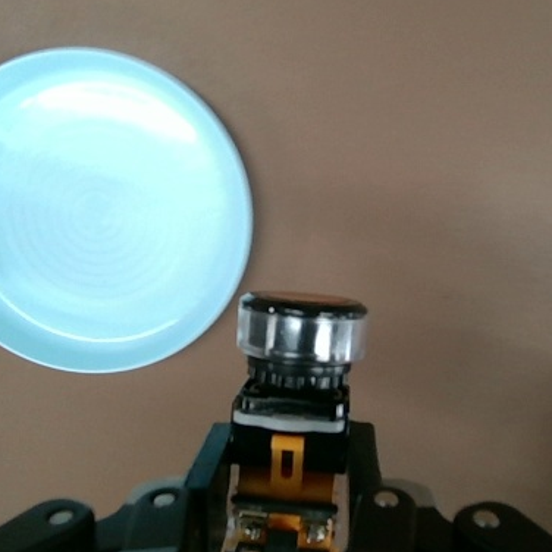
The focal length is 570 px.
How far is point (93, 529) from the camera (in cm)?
11.1
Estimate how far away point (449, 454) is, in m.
0.386
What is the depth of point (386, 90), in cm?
33.9
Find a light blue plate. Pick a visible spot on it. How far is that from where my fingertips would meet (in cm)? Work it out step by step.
Where the fingertips would meet: at (289, 475), depth ≈ 16.4 cm
Light blue plate: at (87, 198), depth ≈ 33.3 cm
Ahead = object depth - fingertip depth = 33.3 - 16.4 = 16.9 cm
Right of the fingertips ≈ -12.9 cm
Down from the fingertips ≈ -9.8 cm
Distance = sqrt(ahead^2 + right^2 + down^2) = sqrt(16.9^2 + (-12.9)^2 + (-9.8)^2) = 23.4 cm
